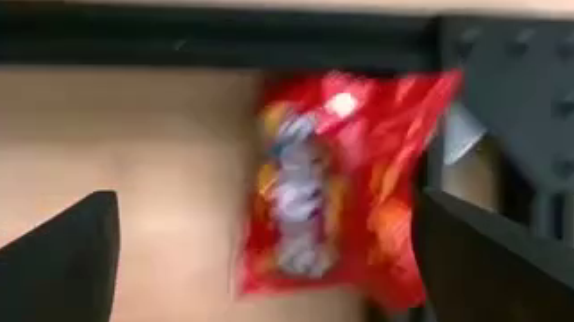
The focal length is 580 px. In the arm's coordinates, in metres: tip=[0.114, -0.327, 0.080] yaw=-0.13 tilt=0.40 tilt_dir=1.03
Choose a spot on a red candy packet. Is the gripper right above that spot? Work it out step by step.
Red candy packet: pixel (331, 203)
Spot straight below the gripper: (207, 171)
Gap right in the picture ≈ 0.036 m
Gap up in the picture ≈ -0.008 m
Picture right, in the arm's axes = (cos(yaw), sin(yaw)) = (cos(-0.13), sin(-0.13)) = (0.992, -0.130)
Picture up, in the arm's axes = (-sin(yaw), cos(yaw)) = (0.130, 0.992)
Move = gap right × picture right + gap up × picture up = 0.036 × (0.992, -0.130) + (-0.008) × (0.130, 0.992) = (0.035, -0.013) m
Goal = tip + move = (0.114, -0.327) + (0.035, -0.013) = (0.149, -0.340) m
Distance to move = √(0.035² + (-0.013)²) = 0.037 m
Lined up (within 0.02 m)? 0.037 ≥ 0.02, so no
